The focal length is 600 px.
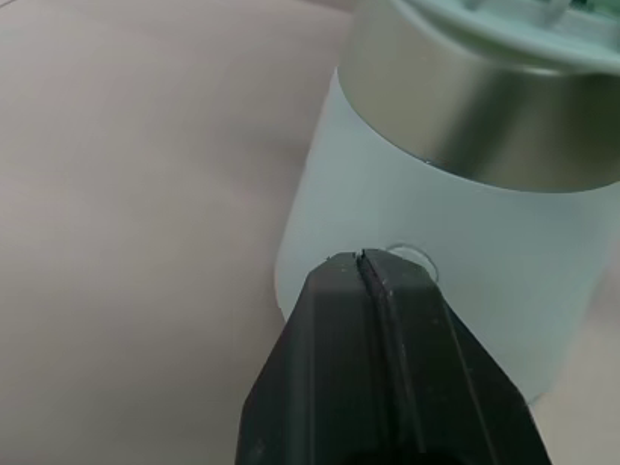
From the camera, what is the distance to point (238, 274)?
0.524ft

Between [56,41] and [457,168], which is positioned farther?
[56,41]

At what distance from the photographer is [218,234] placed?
0.556ft

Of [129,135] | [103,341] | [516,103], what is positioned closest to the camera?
[516,103]

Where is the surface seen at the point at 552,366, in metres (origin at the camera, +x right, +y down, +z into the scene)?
(0.057, 0.032, 0.138)

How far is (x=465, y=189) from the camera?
101 millimetres

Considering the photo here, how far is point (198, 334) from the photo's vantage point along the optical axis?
144 mm

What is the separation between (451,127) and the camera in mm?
98

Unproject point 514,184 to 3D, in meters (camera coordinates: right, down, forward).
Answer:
(0.035, -0.008, 0.100)

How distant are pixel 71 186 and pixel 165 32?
0.11m

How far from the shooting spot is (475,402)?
0.204 ft

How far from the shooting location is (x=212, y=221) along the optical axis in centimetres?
17.3

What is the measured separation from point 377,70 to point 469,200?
28 millimetres

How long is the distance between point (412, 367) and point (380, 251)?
0.127 feet

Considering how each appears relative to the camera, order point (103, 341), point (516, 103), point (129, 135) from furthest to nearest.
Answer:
point (129, 135) > point (103, 341) > point (516, 103)

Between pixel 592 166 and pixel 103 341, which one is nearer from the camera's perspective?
pixel 592 166

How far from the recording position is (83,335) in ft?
0.46

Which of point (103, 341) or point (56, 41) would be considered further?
point (56, 41)

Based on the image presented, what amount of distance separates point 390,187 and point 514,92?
0.03 metres

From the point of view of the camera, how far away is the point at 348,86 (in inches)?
4.29

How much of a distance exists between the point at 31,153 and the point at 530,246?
0.505 feet

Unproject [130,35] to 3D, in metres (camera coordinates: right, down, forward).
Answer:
(-0.075, -0.083, 0.251)
